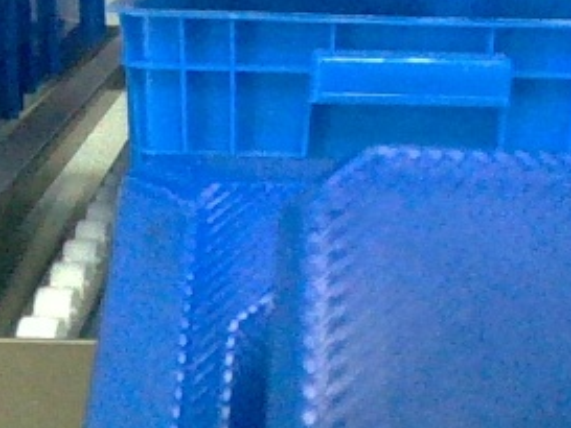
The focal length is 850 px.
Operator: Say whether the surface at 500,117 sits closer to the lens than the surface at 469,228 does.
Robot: No.
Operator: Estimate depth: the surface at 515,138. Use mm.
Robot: In this image, the depth of the surface at 515,138 is roughly 484 millimeters.
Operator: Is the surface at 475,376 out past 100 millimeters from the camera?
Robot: No.
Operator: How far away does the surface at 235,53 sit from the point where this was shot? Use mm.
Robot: Seen from the camera, the surface at 235,53 lies at a depth of 456 millimeters.
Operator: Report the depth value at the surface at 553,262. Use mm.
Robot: The distance from the camera to the surface at 553,262 comes out to 73 millimeters.
